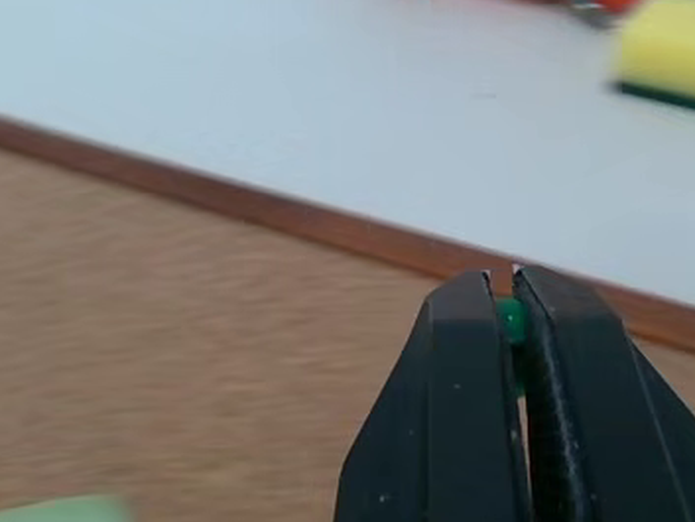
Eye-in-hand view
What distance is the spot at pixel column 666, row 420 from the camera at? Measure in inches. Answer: The spot at pixel column 666, row 420 sits about 2.6 in away.
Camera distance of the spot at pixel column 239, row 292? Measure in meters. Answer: I'd estimate 0.233 m.
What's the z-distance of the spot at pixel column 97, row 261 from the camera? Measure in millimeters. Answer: 248 mm, roughly.
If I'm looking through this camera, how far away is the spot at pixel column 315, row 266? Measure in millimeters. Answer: About 240 mm from the camera.
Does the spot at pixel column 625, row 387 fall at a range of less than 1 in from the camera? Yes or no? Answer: No
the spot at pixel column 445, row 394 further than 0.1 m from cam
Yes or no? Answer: No
